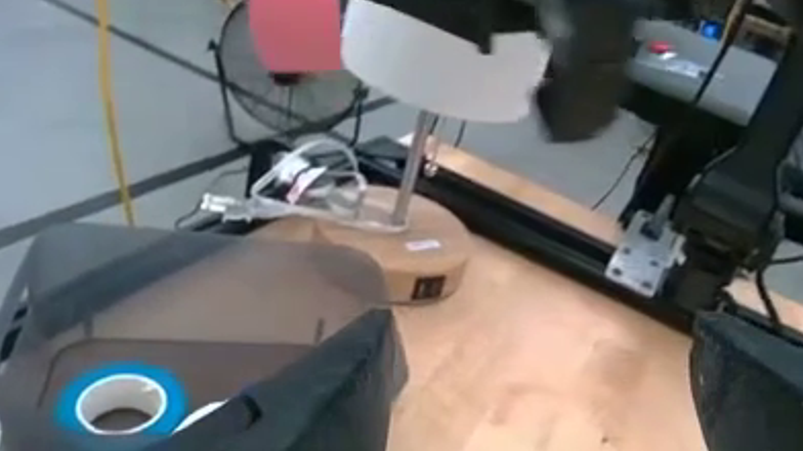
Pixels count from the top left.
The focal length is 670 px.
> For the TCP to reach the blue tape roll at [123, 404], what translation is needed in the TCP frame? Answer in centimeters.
left by 20.4 cm, down by 16.5 cm, forward by 20.7 cm
